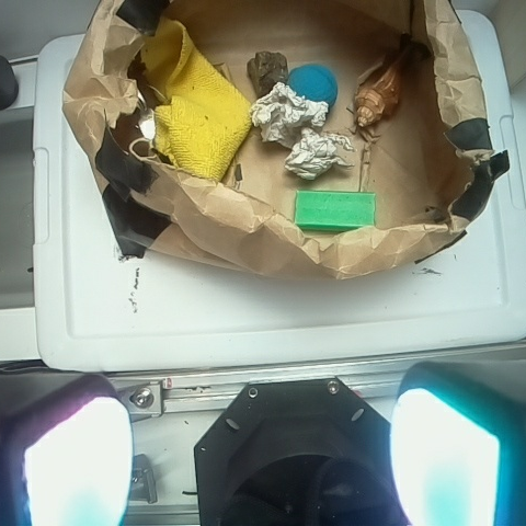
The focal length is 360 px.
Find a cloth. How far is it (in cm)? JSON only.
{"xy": [197, 115], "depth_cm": 26.1}
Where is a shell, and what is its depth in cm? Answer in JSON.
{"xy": [378, 98], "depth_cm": 26.7}
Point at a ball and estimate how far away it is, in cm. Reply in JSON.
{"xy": [312, 83], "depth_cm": 25.9}
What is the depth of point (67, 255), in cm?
29.8
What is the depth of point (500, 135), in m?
0.289
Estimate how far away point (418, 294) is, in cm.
28.8
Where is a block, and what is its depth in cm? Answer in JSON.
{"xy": [334, 212], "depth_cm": 27.5}
